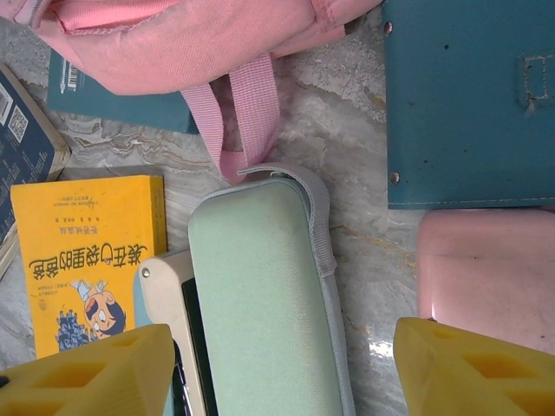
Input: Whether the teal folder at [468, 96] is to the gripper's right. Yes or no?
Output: Yes
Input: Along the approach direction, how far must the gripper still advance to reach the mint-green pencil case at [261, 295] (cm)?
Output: 6.0 centimetres
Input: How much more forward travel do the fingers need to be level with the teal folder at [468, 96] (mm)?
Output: 86 millimetres
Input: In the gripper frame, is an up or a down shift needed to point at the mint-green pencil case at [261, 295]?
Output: Down
